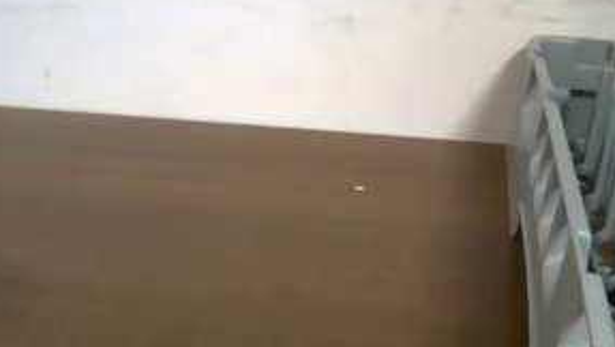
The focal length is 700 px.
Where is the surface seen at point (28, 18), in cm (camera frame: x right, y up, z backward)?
(-23.1, 13.0, -64.4)

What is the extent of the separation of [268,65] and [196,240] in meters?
0.20

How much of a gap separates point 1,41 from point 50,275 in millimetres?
296

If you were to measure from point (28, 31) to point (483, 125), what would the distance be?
0.40 m

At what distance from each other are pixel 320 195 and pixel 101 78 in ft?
0.81

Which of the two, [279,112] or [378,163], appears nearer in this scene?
[378,163]

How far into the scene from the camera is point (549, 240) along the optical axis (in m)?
0.32

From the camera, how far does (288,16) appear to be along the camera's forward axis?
600mm

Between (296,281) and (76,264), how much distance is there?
0.14m

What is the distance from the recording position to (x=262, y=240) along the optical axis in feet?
1.56

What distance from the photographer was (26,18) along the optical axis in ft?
2.11

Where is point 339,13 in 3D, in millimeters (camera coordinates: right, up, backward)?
(29, 132, -592)

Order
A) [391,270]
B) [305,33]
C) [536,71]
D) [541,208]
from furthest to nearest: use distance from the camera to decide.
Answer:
1. [305,33]
2. [536,71]
3. [391,270]
4. [541,208]

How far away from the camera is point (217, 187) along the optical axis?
544mm

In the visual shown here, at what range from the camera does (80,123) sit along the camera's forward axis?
654mm

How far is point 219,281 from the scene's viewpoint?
1.426 feet

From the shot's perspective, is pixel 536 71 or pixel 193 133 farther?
pixel 193 133

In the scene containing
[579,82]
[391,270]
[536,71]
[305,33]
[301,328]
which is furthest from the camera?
[305,33]

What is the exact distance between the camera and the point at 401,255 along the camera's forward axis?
455mm

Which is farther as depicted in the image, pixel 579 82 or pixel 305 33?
pixel 305 33

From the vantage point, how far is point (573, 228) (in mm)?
283

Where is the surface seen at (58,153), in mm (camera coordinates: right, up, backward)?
(-195, 15, -599)

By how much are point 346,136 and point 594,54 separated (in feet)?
0.74
